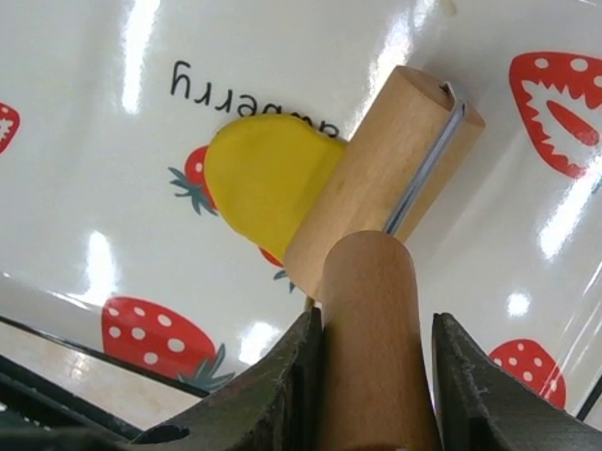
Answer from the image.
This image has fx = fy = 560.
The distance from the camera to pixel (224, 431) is 7.2 centimetres.
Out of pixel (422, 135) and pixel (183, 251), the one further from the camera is pixel (183, 251).
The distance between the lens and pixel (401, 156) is 18.9 centimetres.
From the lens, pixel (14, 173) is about 30.6 centimetres away.
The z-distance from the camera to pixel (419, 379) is 9.5 centimetres.
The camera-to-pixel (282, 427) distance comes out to 7.7 centimetres.
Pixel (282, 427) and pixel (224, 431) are 0.9 centimetres apart.
